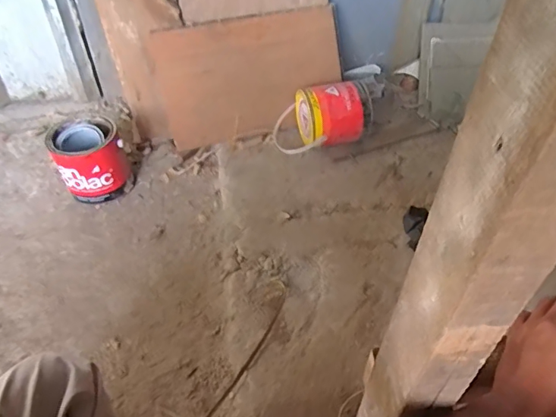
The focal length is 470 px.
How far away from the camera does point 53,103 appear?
1.433m

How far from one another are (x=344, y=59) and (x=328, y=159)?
35.4 cm

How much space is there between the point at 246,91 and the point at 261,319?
61.8cm

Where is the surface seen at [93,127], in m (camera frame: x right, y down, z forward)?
(-0.432, -0.190, 1.143)

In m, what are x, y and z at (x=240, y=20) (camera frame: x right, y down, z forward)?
(-0.094, -0.472, 1.190)

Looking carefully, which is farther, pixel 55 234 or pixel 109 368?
pixel 55 234

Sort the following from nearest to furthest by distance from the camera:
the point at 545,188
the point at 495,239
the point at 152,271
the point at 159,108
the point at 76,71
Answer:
the point at 545,188
the point at 495,239
the point at 152,271
the point at 159,108
the point at 76,71

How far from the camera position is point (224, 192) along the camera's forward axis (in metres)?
1.138

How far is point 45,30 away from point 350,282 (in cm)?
106.8

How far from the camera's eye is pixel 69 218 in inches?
44.44

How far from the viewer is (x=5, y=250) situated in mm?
1073

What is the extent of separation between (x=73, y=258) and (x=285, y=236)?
0.464 m

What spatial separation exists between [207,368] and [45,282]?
414 mm

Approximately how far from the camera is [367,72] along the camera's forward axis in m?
1.394

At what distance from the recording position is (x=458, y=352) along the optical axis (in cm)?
26.7

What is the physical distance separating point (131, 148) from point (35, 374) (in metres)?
0.770

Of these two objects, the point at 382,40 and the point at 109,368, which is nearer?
the point at 109,368

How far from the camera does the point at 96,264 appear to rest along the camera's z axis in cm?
103.8

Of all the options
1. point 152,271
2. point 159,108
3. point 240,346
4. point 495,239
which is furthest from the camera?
point 159,108

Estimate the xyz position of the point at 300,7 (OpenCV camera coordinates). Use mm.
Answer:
(59, -512, 1201)

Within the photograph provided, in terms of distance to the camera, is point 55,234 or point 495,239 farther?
point 55,234

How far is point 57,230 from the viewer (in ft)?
3.640

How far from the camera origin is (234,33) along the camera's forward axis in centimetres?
119.5
